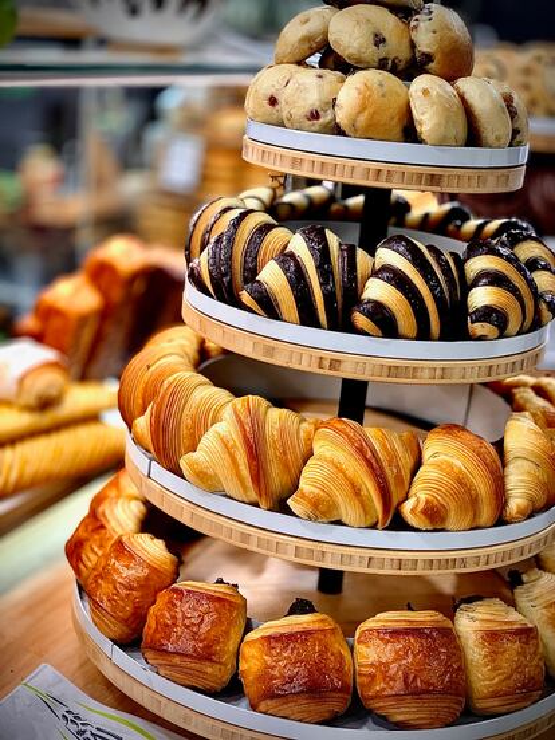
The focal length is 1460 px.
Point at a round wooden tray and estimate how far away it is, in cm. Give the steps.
Location: (359, 347)
Edge pixels: (185, 321), (531, 369)
Size in the image = sqrt((531 - 185)^2 + (369 - 321)^2) = 349 px
True size ≈ 28.9 cm
Distance from the camera = focal length * true size / size in the image = 1460 * 28.9 / 349 = 120.9 cm
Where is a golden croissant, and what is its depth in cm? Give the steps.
Location: (252, 453)
Edge pixels: (185, 476), (313, 432)
Size in the image = sqrt((313 - 185)^2 + (476 - 432)^2) = 135 px
True size ≈ 11.3 cm
Distance from the camera = focal length * true size / size in the image = 1460 * 11.3 / 135 = 122.2 cm
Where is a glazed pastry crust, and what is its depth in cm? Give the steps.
Location: (410, 668)
Edge pixels: (377, 614), (445, 724)
Size in the image = sqrt((445 - 377)^2 + (724 - 614)^2) = 129 px
True size ≈ 10.8 cm
Distance from the camera = focal length * true size / size in the image = 1460 * 10.8 / 129 = 122.2 cm
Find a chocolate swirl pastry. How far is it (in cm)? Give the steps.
Location: (310, 282)
Edge pixels: (244, 306), (370, 258)
Size in the image = sqrt((370 - 244)^2 + (306 - 258)^2) = 135 px
True size ≈ 11.2 cm
Distance from the camera = focal length * true size / size in the image = 1460 * 11.2 / 135 = 121.1 cm
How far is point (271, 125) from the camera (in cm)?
126.4
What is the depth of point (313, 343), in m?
1.20
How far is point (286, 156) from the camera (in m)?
1.23
